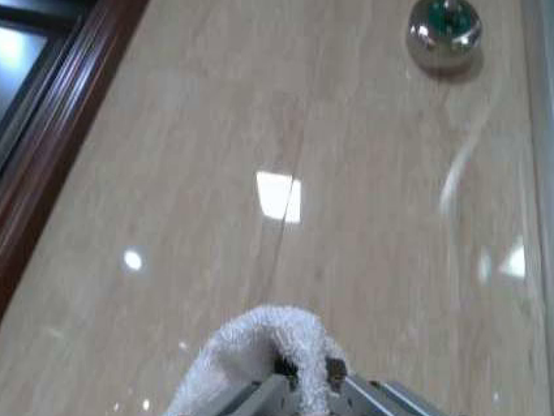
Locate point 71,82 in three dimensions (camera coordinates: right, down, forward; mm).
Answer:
(-250, -114, 524)

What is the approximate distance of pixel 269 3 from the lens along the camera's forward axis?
1.936 ft

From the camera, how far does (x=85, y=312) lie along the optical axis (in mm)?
416

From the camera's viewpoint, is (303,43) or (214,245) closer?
(214,245)

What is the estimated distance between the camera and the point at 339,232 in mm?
434

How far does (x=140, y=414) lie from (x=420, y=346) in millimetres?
256

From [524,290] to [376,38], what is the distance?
29.2cm

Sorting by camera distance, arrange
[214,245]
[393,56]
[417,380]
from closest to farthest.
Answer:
[417,380] < [214,245] < [393,56]

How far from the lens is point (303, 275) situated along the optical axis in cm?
41.7

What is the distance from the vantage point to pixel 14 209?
17.79 inches

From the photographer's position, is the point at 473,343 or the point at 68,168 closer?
the point at 473,343

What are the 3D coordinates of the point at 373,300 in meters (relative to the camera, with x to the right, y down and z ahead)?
(0.093, 0.066, 0.401)

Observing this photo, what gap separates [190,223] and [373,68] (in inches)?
10.44

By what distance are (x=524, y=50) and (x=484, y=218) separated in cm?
20.7

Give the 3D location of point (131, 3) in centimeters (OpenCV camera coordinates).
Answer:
(-19.9, -20.9, 59.0)

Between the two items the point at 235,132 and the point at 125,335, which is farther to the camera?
the point at 235,132

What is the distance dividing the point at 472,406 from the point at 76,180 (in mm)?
440

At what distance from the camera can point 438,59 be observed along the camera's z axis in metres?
0.511

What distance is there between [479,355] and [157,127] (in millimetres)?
391

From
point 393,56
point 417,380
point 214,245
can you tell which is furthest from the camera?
point 393,56

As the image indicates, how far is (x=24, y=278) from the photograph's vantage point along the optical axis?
17.04 inches

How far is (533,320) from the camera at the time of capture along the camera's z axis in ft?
1.250

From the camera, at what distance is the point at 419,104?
0.498m
